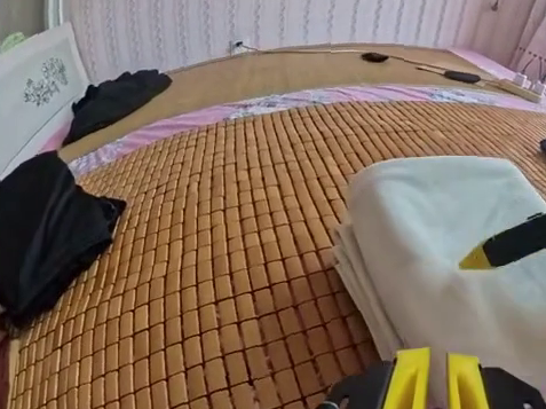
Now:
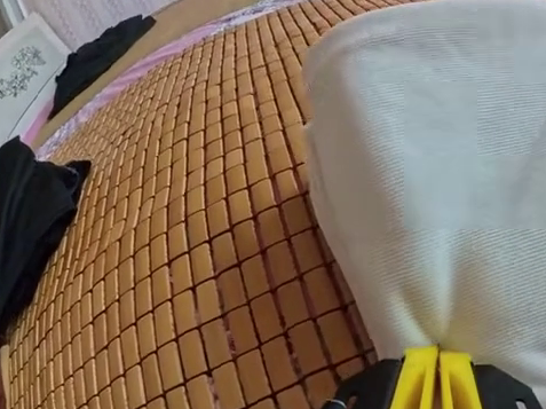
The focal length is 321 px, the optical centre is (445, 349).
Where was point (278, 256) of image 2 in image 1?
[308, 309]
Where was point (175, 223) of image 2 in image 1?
[220, 275]
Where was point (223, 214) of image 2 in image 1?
[263, 275]
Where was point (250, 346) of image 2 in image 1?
[285, 366]
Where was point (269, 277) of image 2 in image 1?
[301, 323]
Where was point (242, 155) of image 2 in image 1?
[274, 234]
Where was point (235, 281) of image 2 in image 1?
[273, 322]
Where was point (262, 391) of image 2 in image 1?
[294, 395]
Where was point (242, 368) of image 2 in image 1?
[278, 380]
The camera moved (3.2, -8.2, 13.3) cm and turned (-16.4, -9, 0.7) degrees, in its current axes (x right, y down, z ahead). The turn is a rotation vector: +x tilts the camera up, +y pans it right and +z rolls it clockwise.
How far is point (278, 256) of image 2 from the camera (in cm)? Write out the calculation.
Same point in image 1: (308, 309)
Lens distortion: too large to triangulate
Depth ≈ 26.6 cm
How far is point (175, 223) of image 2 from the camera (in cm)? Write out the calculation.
Same point in image 1: (220, 275)
Lens distortion: too large to triangulate
Depth ≈ 26.7 cm
